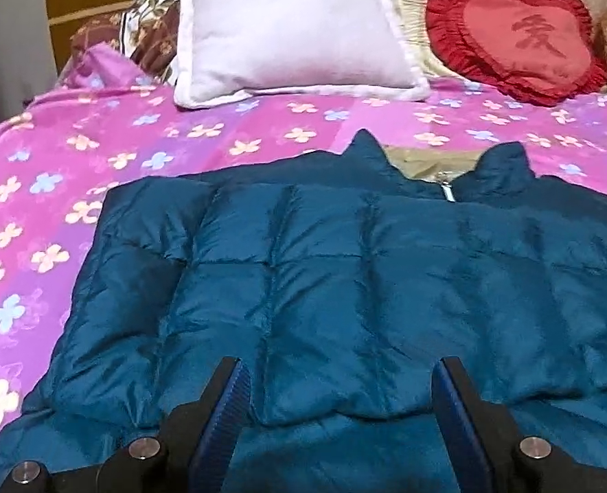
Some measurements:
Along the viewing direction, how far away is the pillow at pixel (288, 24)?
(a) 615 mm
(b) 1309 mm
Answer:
(a)
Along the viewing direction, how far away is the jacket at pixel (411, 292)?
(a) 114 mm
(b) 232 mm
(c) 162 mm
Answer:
(b)
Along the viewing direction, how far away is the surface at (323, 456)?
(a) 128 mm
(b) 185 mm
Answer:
(b)
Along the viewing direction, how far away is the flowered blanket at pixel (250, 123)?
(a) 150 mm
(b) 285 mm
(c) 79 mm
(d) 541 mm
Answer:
(d)
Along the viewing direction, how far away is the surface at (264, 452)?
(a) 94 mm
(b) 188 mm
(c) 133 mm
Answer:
(b)
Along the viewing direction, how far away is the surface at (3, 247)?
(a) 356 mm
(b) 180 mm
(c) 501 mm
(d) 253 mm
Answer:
(a)
